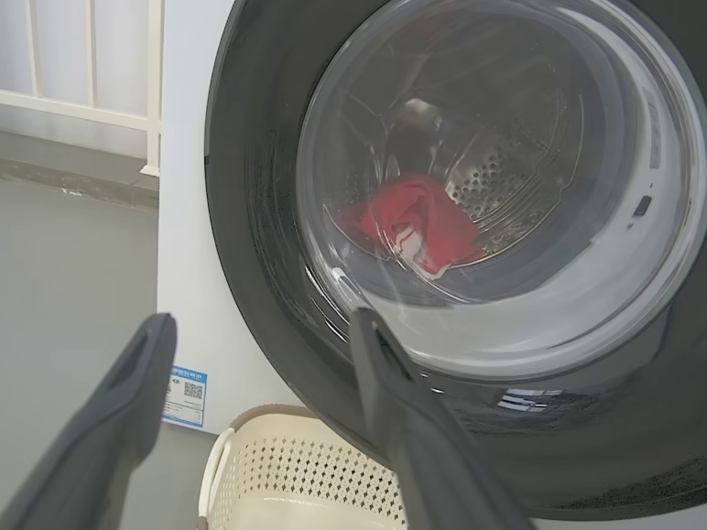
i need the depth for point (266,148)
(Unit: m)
Its depth is about 0.414 meters.
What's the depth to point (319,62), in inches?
Around 15.2 inches.
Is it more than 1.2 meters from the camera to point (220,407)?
no
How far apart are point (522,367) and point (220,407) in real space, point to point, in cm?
Just about 37.4 centimeters.
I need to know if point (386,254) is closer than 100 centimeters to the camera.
yes
